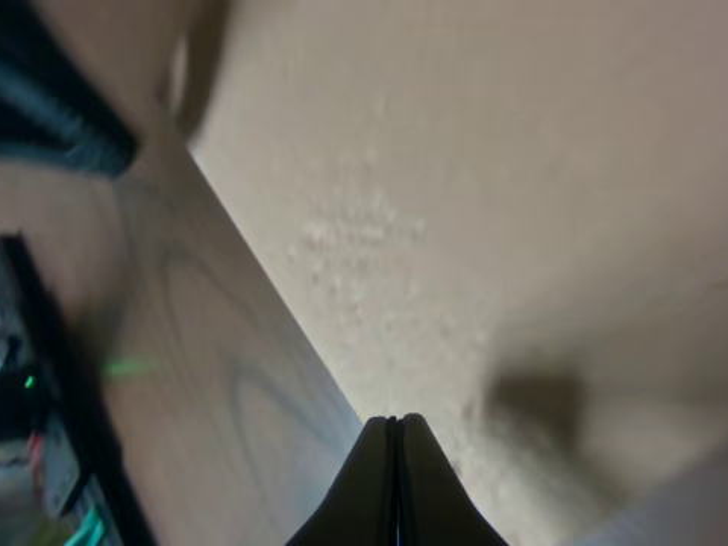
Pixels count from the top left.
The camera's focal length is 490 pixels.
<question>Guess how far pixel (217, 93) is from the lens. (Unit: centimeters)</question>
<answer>Approx. 17.1 cm</answer>
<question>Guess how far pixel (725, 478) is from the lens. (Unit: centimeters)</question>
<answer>Approx. 16.0 cm</answer>
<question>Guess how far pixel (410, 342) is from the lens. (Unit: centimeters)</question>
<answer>Approx. 11.8 cm</answer>
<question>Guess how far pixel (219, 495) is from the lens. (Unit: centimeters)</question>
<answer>Approx. 33.1 cm</answer>
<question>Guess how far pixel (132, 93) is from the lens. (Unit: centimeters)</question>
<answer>Approx. 41.2 cm</answer>
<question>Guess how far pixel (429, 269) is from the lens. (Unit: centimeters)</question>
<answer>Approx. 11.8 cm</answer>
